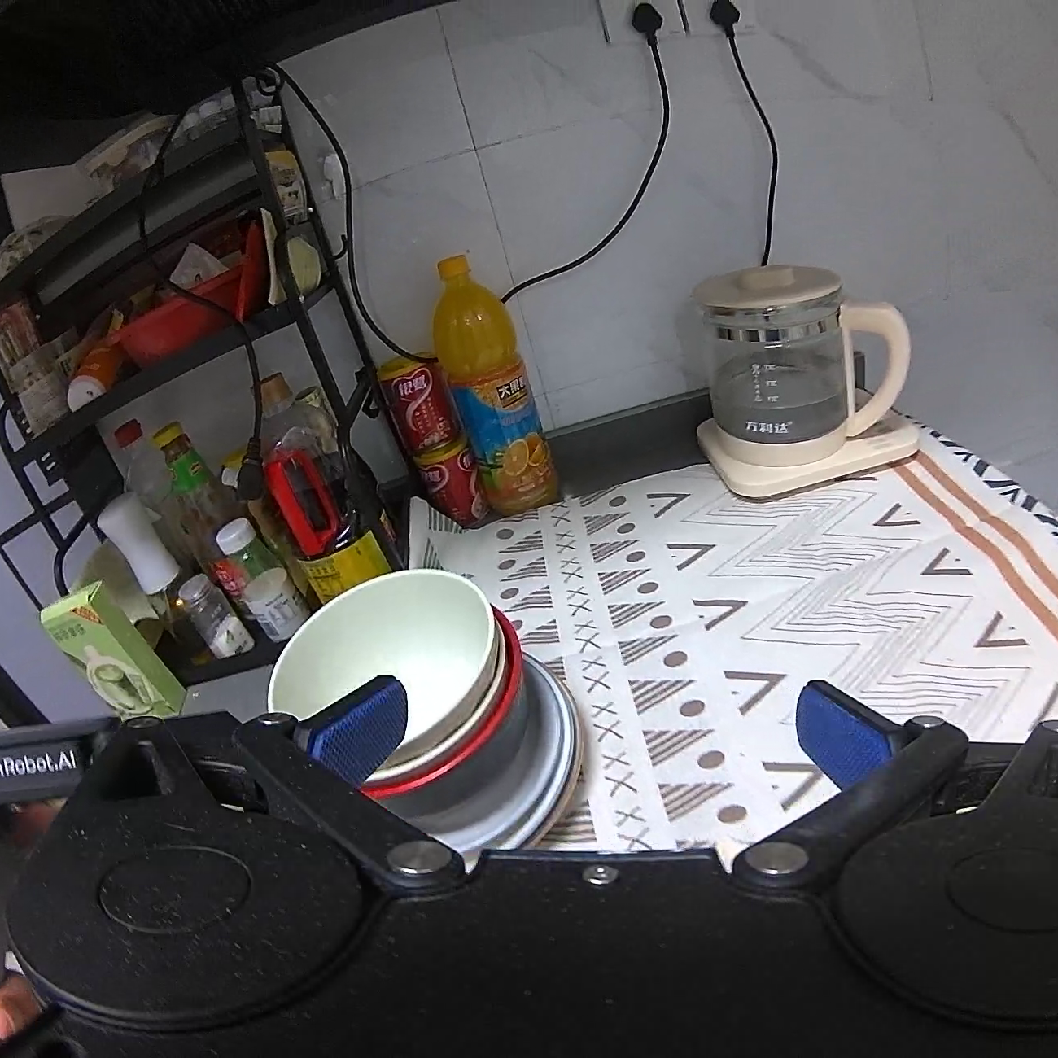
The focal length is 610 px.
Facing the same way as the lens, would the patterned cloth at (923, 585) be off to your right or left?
right
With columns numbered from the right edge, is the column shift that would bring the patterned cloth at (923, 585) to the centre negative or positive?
positive
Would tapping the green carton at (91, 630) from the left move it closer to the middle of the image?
yes
